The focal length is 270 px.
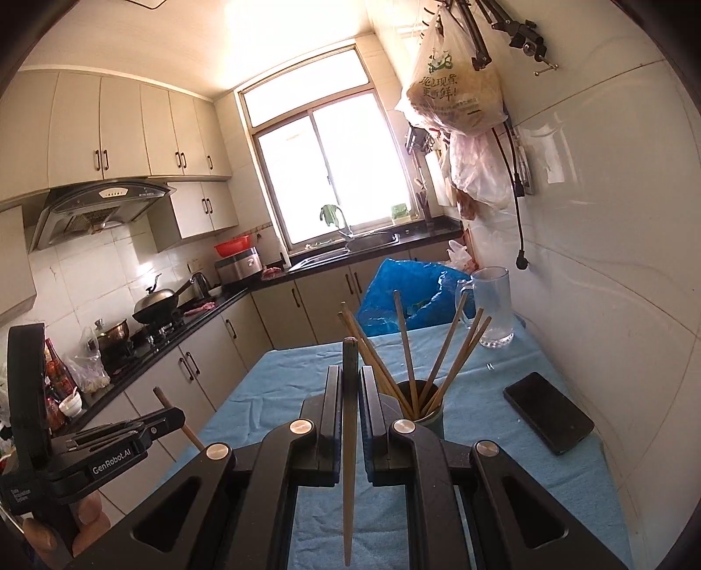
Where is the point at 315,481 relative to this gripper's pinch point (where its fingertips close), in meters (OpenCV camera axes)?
(-0.010, 0.015, -0.064)

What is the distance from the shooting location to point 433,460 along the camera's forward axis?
0.202 ft

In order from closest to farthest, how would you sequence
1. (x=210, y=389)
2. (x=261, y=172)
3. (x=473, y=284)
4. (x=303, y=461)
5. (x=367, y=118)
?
(x=303, y=461) < (x=473, y=284) < (x=210, y=389) < (x=367, y=118) < (x=261, y=172)

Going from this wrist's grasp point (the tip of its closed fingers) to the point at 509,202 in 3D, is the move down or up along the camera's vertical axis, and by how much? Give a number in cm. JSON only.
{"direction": "up", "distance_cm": 30.3}

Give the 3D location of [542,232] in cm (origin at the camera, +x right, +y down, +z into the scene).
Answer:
(46.6, -16.8, 49.6)

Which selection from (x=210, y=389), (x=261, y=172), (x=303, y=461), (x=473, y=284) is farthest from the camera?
(x=261, y=172)

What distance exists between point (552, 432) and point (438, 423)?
175 mm

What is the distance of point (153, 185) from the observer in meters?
1.111

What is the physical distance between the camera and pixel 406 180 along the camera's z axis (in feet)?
6.256

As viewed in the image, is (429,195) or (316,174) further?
(316,174)

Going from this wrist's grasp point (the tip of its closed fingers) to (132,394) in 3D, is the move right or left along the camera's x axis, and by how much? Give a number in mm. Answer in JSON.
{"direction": "left", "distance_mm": 866}

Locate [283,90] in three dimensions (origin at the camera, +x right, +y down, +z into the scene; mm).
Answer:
(-552, -1891, 1788)

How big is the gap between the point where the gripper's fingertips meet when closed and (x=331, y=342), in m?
1.710

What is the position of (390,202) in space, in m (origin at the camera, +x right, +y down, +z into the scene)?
(0.353, -0.805, 2.019)

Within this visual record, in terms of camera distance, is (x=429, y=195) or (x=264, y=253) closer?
(x=429, y=195)

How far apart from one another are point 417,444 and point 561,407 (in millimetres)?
376

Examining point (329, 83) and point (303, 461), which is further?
point (329, 83)

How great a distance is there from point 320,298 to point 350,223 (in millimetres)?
781

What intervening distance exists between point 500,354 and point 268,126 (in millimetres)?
2421

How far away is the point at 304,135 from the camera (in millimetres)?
1937

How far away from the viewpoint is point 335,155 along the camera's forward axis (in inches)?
76.99

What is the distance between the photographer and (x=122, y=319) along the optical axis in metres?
1.230

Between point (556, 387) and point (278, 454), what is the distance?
17.86 inches

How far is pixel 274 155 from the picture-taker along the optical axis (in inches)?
80.53

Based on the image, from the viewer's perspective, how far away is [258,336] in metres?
1.791

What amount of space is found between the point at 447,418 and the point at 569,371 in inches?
14.73

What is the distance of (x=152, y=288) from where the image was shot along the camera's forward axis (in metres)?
1.266
